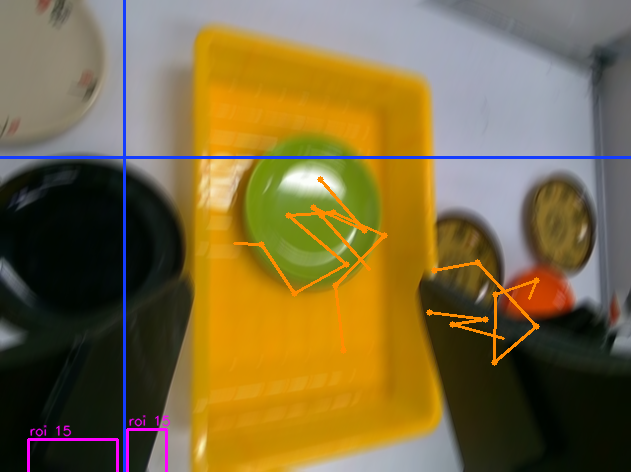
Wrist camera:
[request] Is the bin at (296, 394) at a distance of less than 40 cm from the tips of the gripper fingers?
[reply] yes
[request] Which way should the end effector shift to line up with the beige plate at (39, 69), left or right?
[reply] The beige plate at (39, 69) lies to the gripper's left.
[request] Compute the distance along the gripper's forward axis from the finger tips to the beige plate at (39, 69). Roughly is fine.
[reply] Only counting the approach direction, the beige plate at (39, 69) is forward of the fingertip plane by 23 cm.
